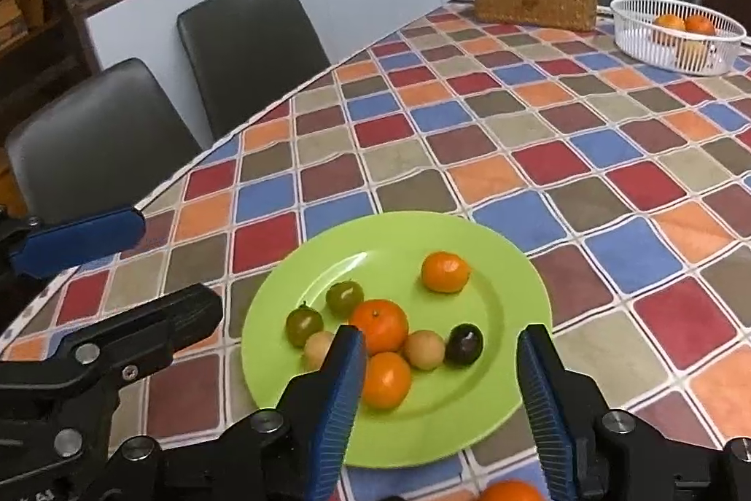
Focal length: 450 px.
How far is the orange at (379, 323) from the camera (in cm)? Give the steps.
Physical size ≈ 3.9 cm
Edge pixels: (364, 300), (397, 349)
Apparent size = √((397 − 364)² + (349 − 300)²) = 59 px
Distance = focal length × physical size ÷ apparent size = 450 × 3.9 ÷ 59 = 29.7 cm
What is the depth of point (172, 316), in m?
0.107
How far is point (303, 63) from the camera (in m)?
1.133
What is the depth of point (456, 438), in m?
0.234
